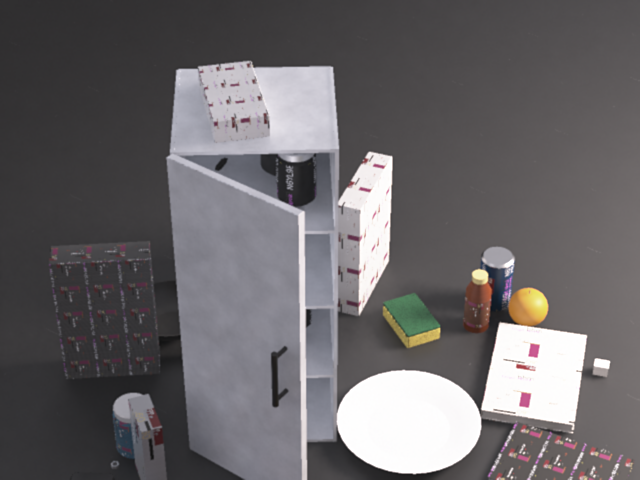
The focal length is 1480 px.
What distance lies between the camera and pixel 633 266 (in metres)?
3.10

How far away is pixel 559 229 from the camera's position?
3.20 m

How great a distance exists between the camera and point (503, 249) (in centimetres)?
294.9

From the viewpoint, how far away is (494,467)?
263.5 cm

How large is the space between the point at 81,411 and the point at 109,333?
0.507ft

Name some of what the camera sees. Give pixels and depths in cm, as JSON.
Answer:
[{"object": "box", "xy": [363, 232], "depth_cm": 286.5}, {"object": "plate", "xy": [409, 422], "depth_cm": 273.6}]

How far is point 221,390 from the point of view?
2526mm

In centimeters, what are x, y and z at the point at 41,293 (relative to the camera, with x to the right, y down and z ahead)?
(-57.1, 11.0, 303.3)

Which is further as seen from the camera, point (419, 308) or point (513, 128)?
point (513, 128)

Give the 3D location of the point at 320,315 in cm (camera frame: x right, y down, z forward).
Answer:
(0.1, 13.9, 272.5)

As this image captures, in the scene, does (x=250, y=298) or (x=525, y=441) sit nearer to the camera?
(x=250, y=298)

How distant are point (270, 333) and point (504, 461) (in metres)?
0.56

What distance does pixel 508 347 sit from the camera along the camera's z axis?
112.97 inches

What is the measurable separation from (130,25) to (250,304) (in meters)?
1.72

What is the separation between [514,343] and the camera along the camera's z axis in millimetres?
2878

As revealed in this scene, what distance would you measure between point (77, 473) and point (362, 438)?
1.693 feet

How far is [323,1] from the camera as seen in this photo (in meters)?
3.99
